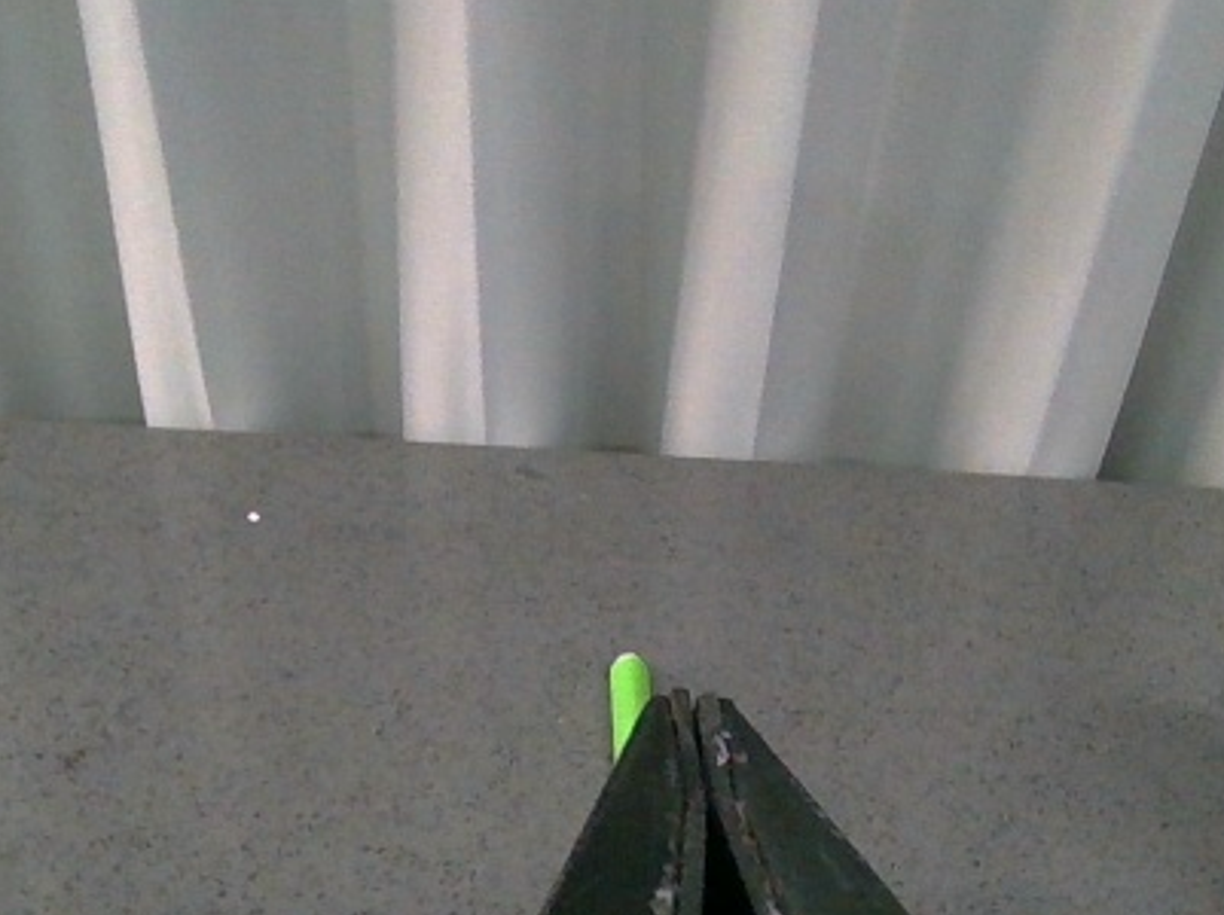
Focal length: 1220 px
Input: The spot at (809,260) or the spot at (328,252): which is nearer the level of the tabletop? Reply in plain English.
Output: Of the spot at (809,260) and the spot at (328,252), the spot at (328,252) is lower.
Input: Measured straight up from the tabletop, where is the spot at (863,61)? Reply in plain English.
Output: The spot at (863,61) is 21.5 centimetres above the tabletop.
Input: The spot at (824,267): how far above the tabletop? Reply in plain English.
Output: The spot at (824,267) is 11.3 centimetres above the tabletop.
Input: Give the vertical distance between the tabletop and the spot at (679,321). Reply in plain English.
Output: Relative to the tabletop, the height of the spot at (679,321) is 7.7 centimetres.
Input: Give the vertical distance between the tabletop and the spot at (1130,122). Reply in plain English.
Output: Relative to the tabletop, the height of the spot at (1130,122) is 20.0 centimetres.
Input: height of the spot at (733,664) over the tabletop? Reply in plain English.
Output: Relative to the tabletop, the height of the spot at (733,664) is 0.0 centimetres.
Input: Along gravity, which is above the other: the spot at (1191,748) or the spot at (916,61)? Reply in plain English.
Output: The one that's higher is the spot at (916,61).
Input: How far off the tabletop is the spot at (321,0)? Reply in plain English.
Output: The spot at (321,0) is 22.7 centimetres above the tabletop.
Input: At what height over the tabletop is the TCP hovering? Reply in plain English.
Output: The tool tip's height over the tabletop is 25.8 centimetres.
